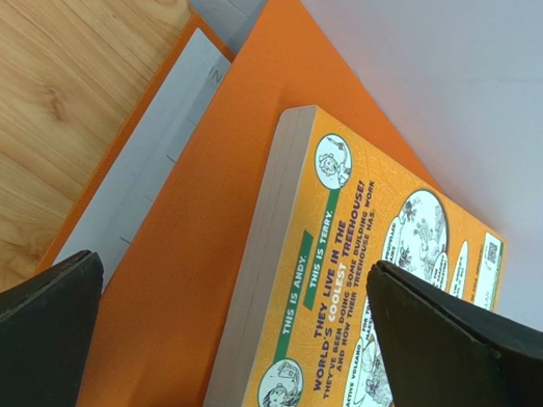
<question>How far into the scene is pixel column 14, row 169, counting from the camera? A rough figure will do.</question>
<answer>18cm</answer>
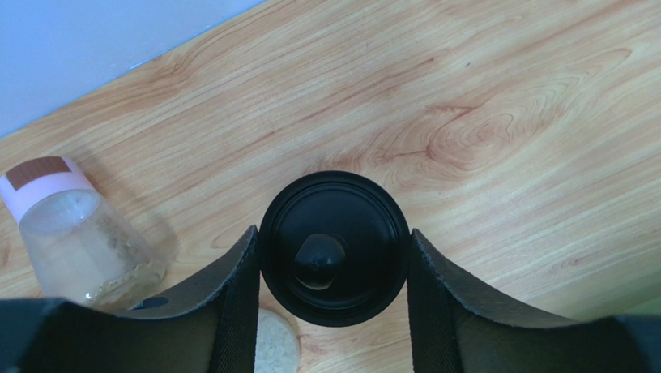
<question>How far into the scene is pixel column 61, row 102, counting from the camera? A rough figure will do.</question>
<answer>27cm</answer>
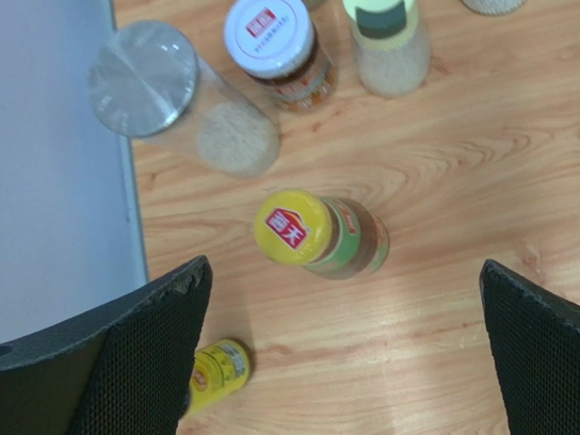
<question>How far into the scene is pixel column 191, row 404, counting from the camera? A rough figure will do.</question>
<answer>30cm</answer>
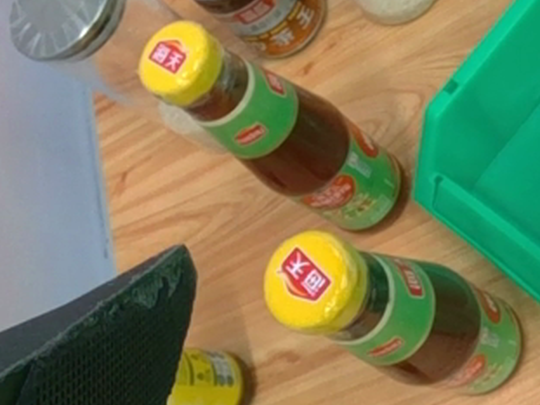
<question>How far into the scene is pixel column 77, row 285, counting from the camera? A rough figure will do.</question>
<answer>57cm</answer>
